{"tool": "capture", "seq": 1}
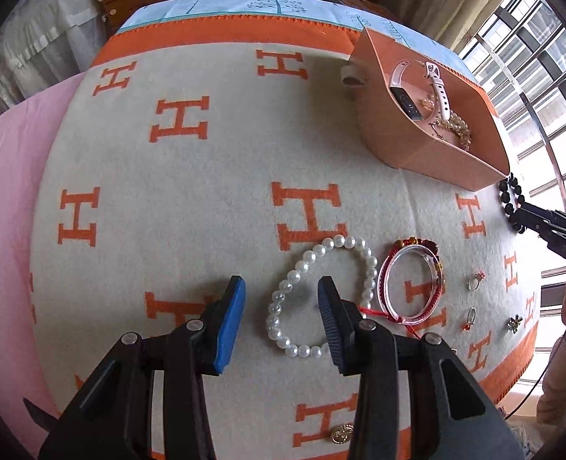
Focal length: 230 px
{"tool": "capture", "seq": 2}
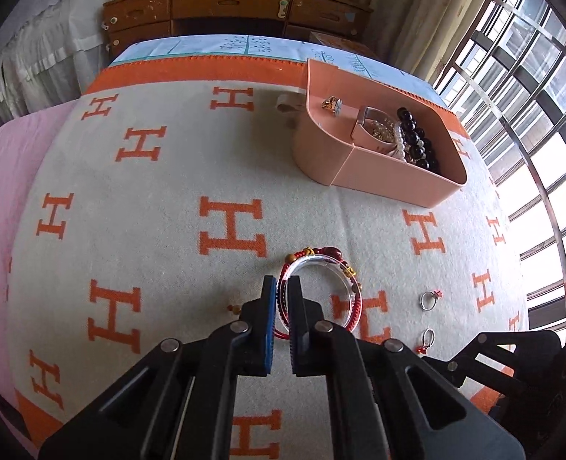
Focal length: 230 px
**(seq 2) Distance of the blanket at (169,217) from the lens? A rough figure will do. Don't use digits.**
One hundred fifty-two millimetres.

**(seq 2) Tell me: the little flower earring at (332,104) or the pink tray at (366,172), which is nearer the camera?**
The pink tray.

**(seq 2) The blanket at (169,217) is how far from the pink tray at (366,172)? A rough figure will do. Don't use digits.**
One hundred fifty-three millimetres.

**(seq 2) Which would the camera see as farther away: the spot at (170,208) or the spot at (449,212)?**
The spot at (449,212).

